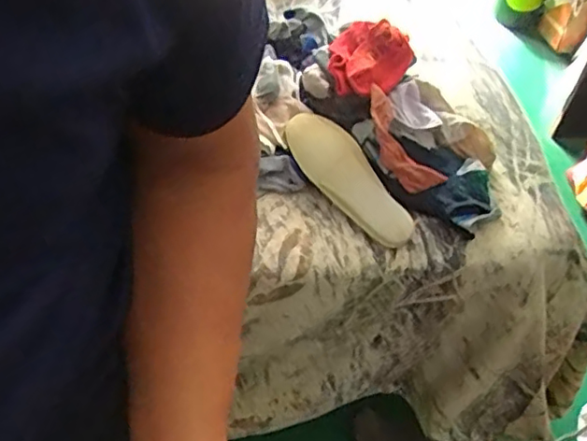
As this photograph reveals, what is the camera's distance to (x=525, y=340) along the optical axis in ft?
3.11

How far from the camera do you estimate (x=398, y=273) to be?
0.85 metres

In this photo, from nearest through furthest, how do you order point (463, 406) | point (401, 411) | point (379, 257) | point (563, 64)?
point (379, 257) < point (463, 406) < point (401, 411) < point (563, 64)

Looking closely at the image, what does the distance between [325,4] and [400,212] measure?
547 mm

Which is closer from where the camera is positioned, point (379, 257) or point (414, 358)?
point (379, 257)

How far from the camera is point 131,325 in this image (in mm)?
379

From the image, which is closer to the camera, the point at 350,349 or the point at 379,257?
the point at 379,257

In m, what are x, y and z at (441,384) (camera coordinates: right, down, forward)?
(0.270, 0.300, 1.120)

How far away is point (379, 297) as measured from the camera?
874 millimetres

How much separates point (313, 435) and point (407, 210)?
0.68m

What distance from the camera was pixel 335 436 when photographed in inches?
53.08

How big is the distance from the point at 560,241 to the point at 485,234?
0.13 metres

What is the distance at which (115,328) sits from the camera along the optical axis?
380mm

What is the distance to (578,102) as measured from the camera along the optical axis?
206.3 cm

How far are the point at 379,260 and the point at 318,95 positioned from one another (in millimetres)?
266

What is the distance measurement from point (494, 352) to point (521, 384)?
101 mm

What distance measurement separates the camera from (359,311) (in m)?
0.90

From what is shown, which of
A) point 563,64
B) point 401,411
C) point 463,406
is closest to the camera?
point 463,406

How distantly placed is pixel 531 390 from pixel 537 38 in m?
1.85

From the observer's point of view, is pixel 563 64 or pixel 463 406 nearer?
pixel 463 406

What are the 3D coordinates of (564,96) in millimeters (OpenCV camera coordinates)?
(935, -428, 2121)

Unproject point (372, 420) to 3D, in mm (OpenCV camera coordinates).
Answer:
(179, 454, 1389)

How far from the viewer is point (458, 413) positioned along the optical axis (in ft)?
3.65
